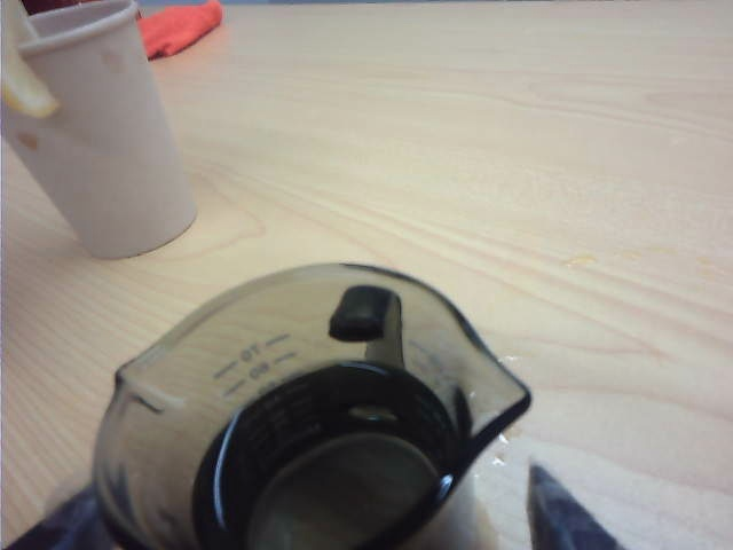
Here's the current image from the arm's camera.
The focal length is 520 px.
From the camera, how far is the red cloth near x=180, y=28? Give it in cm. A rough figure will do. Just the number. 56
From the camera, how far is the surface at x=296, y=496? Give it in cm. A rough figure will do. Just the number. 13
From the camera, how far is the surface at x=582, y=374? Give it in cm. A rough figure will do. Just the number. 15
From the camera, how far is the surface at x=644, y=504? Give it in cm. A rough figure will do. Just the number. 12
From the camera, how far is the surface at x=335, y=45? Give it in cm. A rough figure will do. Just the number. 46
From the camera, how far is the surface at x=597, y=325? Give it in cm. A rough figure will do. Just the number. 16
Where along the depth axis is the surface at x=304, y=81, counting from the camera? Give it in cm. A rough figure will do. Just the number. 39
